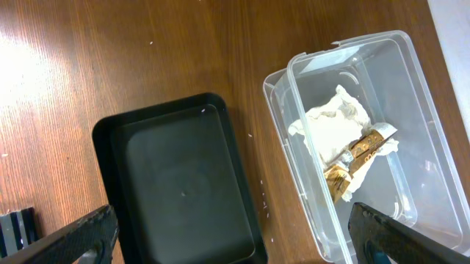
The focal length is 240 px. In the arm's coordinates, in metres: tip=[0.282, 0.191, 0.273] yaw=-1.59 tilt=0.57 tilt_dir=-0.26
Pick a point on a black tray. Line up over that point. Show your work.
Black tray: pixel (175, 180)
Where the gripper would land: (207, 171)
Error right in the image ≈ -0.050 m
Error up in the image ≈ -0.015 m
Image right, in the arm's axes = (cos(yaw), sin(yaw)) = (cos(-1.59), sin(-1.59)) = (-0.019, -1.000)
Image up, in the arm's axes = (-sin(yaw), cos(yaw)) = (1.000, -0.019)
Move = error right × image right + error up × image up = -0.050 × (-0.019, -1.000) + (-0.015) × (1.000, -0.019) = (-0.014, 0.050) m
Goal = tip + move = (0.282, 0.191) + (-0.014, 0.050) = (0.268, 0.241) m
Distance to move = √((-0.014)² + 0.050²) = 0.052 m
Lined up before the move (within 0.02 m)? 0.052 ≥ 0.02, so no
